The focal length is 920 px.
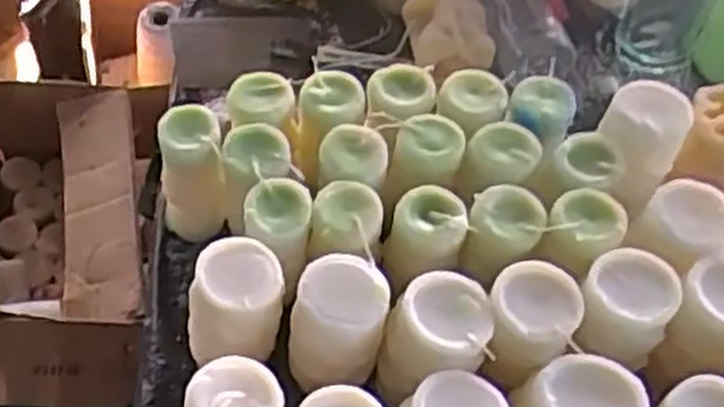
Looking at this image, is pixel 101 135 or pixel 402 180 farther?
pixel 101 135

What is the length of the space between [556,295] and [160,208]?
0.317 meters

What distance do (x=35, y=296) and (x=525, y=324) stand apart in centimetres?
68.5

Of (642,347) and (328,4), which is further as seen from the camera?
(328,4)

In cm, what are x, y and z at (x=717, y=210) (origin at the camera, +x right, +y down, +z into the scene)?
(24.8, 0.5, 68.8)

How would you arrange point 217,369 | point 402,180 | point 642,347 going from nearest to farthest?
point 217,369
point 642,347
point 402,180

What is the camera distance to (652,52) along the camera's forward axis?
0.944m

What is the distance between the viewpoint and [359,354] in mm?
620

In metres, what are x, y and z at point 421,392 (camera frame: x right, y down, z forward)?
(0.036, 0.118, 0.583)

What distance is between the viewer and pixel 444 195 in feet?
2.157

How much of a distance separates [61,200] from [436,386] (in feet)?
2.312

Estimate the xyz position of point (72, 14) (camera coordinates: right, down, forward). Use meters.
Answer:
(-0.466, -0.306, 1.440)

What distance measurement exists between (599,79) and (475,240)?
348 millimetres

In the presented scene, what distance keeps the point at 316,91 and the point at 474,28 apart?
0.227 meters

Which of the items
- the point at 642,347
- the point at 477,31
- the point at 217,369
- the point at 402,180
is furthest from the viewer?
the point at 477,31

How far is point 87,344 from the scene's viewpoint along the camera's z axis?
955mm

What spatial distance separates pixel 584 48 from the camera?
3.111 ft

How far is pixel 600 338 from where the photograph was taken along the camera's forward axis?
626mm

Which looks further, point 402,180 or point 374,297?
point 402,180

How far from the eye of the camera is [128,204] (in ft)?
3.523

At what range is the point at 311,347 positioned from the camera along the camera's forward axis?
2.012ft

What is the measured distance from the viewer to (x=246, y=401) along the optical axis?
551mm
